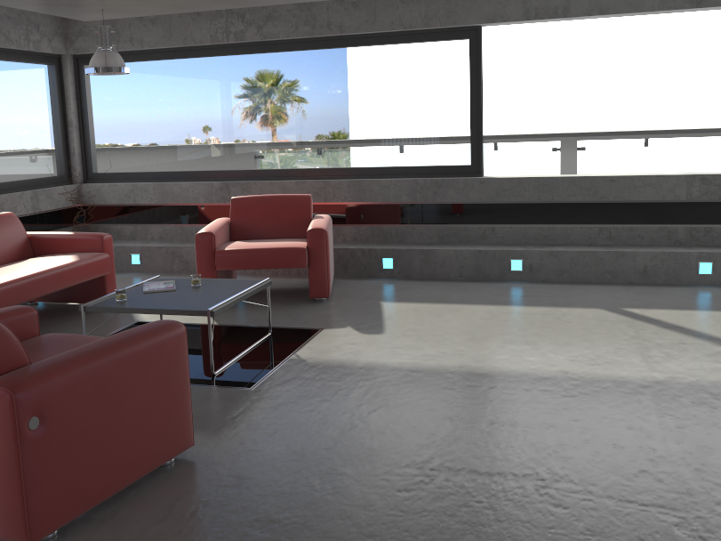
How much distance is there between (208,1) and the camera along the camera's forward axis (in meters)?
6.67

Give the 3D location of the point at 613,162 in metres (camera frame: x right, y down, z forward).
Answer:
(3.16, -1.35, 9.89)

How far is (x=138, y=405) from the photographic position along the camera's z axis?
3.43 metres

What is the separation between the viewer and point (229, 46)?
8.47 metres

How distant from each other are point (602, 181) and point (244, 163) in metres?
3.80

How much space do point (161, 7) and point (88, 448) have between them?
4.87 metres

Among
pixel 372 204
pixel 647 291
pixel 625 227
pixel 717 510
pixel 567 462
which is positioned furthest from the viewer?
pixel 372 204

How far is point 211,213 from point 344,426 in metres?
5.11

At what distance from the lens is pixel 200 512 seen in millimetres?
3275

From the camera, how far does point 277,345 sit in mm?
5681

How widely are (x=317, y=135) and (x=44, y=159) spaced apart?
3136mm

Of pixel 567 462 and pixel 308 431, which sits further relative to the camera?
pixel 308 431

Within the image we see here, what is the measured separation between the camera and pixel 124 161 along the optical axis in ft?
30.0

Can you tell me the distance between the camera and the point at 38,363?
308cm

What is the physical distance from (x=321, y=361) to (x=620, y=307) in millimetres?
2679

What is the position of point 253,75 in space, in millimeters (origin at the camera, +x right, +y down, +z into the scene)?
(-1169, -2138, 8534)

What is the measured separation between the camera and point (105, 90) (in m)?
9.04

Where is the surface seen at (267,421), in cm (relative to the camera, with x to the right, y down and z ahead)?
(-50, 81, 425)

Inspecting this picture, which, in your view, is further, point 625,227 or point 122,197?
point 122,197

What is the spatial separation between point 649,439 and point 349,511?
1.58m

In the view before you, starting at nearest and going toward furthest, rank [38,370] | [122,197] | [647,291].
[38,370], [647,291], [122,197]

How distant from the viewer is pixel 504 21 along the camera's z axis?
7.58 meters

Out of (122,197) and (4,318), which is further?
(122,197)
